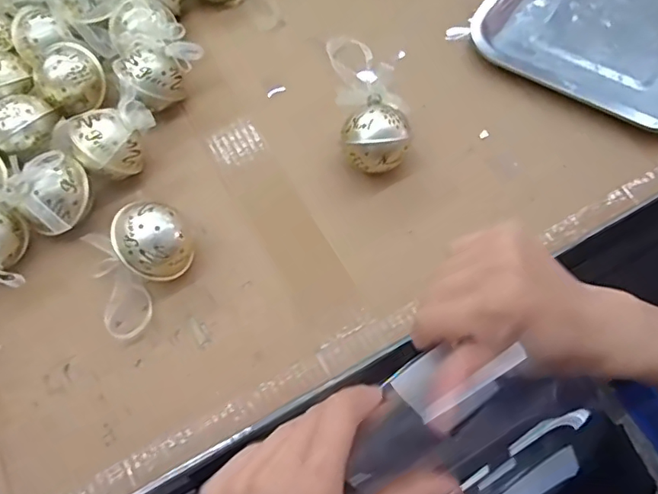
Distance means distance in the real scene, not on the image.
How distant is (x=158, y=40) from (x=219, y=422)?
1.020 feet

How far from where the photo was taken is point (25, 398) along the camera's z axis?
1.218 feet

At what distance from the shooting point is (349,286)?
15.36 inches

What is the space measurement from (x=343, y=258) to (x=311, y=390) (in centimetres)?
10.0

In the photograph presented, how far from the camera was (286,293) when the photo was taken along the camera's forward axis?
391 mm

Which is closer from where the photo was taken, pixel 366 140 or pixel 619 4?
pixel 366 140

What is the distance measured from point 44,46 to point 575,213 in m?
0.47

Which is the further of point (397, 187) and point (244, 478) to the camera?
point (397, 187)

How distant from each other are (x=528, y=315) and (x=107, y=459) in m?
0.28

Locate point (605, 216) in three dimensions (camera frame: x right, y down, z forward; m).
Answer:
(0.213, -0.023, 0.407)

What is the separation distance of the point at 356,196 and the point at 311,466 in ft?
0.78

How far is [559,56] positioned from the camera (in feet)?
1.57

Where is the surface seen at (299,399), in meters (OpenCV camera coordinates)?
(-0.020, 0.104, 0.359)

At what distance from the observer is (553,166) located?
0.43 meters

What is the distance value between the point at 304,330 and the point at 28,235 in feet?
0.76

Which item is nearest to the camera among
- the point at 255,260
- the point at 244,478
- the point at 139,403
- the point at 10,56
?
the point at 244,478

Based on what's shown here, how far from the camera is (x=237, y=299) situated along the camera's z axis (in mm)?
392

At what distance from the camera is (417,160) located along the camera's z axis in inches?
17.04

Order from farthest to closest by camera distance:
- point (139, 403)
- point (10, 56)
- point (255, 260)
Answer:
point (10, 56) > point (255, 260) > point (139, 403)

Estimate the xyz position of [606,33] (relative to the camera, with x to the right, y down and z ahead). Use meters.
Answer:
(0.251, -0.193, 0.479)

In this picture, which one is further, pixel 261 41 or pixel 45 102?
pixel 261 41

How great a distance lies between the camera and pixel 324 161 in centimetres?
44.3

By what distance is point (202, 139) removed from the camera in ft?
1.53
